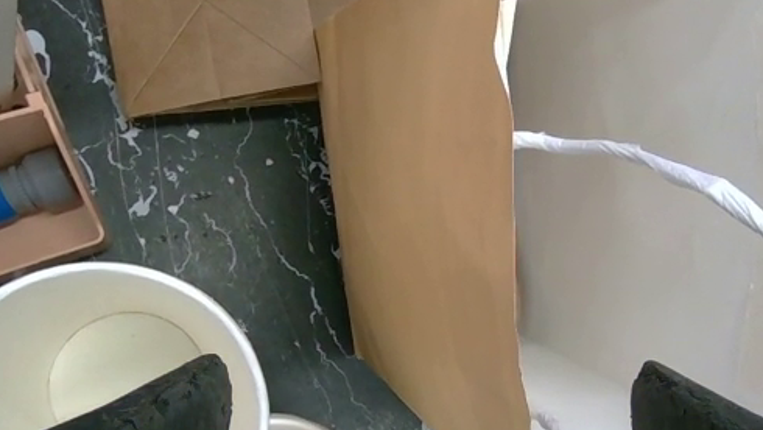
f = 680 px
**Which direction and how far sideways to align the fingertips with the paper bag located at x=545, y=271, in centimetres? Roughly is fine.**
right by 7 cm

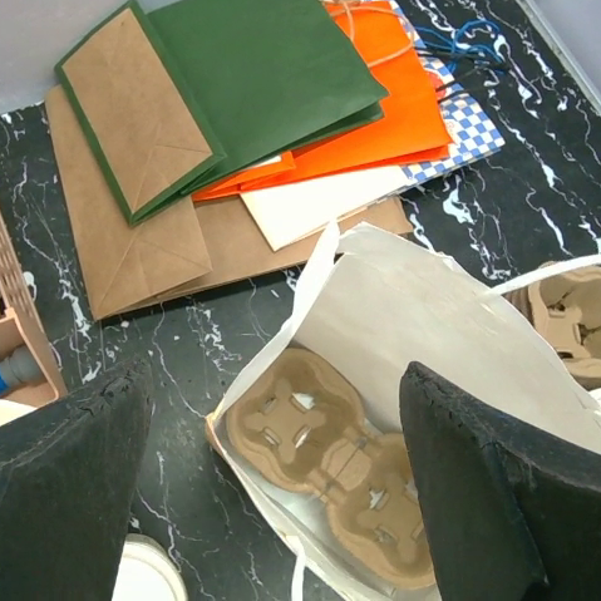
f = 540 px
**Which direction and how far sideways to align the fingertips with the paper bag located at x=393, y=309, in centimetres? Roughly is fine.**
right by 7 cm

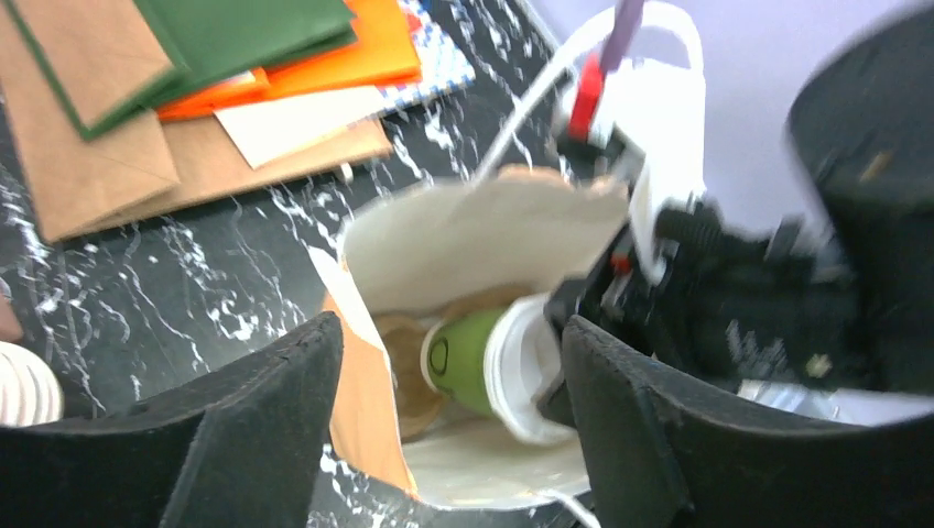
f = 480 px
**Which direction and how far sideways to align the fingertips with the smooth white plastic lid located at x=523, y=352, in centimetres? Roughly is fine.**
right by 4 cm

